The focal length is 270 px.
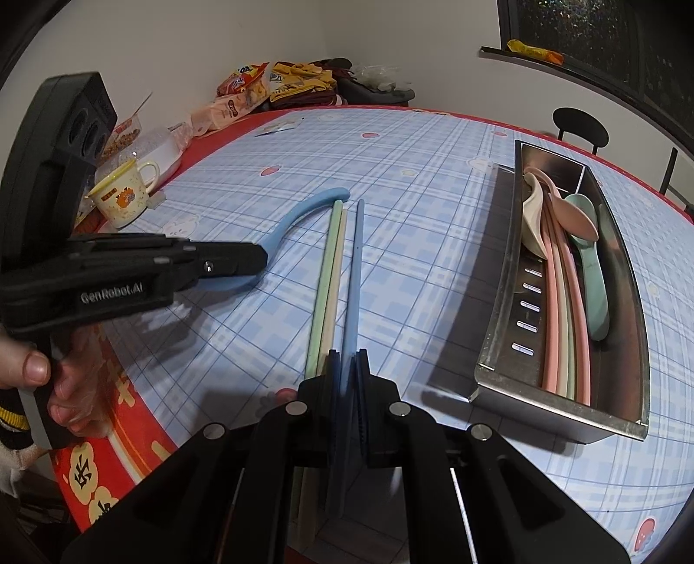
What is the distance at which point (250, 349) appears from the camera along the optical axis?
146 millimetres

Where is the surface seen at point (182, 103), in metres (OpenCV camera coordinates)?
(-0.508, -0.577, 0.563)

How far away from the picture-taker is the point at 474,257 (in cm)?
16.8

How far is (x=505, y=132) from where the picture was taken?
34.1cm

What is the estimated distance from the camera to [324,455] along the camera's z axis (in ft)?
0.218

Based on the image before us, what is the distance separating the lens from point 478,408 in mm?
107

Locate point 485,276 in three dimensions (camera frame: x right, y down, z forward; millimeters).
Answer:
(91, -8, 156)

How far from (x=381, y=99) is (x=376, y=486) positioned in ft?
3.631

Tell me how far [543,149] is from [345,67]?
1103 millimetres

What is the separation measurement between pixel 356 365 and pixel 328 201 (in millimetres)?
159

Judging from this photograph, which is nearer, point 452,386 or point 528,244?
point 452,386

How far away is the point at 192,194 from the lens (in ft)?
1.035

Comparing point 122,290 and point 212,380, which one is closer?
point 122,290

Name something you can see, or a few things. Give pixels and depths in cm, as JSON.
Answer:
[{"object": "steel tray", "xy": [499, 304], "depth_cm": 9.6}, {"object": "blue spoon", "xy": [299, 208], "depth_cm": 21.2}, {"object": "chopsticks", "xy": [334, 269], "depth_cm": 17.6}, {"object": "mug", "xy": [126, 198], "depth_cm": 27.9}]

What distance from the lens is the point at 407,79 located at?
36.33 inches

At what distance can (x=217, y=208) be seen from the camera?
0.875ft

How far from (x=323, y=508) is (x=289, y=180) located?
295 mm

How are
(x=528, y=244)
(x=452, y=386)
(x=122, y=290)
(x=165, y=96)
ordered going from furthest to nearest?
(x=165, y=96)
(x=528, y=244)
(x=452, y=386)
(x=122, y=290)
